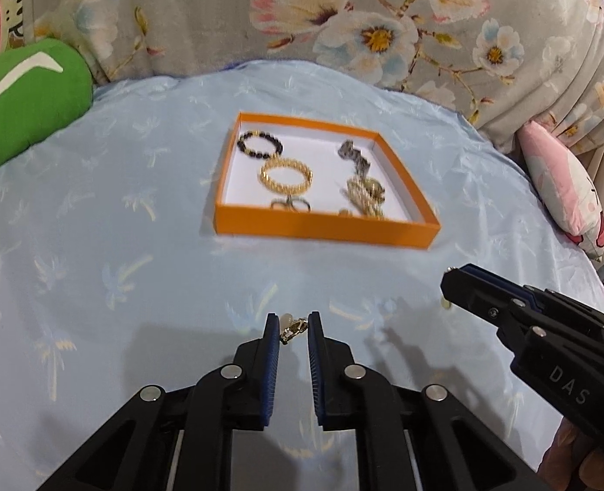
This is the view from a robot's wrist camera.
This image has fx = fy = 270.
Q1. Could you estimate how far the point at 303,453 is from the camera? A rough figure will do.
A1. 118 millimetres or so.

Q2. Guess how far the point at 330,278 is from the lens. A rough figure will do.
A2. I'd say 207 millimetres.

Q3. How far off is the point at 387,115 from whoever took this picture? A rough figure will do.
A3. I'd estimate 448 millimetres.

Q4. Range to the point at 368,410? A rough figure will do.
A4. Roughly 61 millimetres from the viewpoint.

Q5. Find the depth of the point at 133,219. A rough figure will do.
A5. The depth is 206 millimetres.

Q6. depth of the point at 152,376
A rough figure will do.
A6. 128 millimetres, roughly.

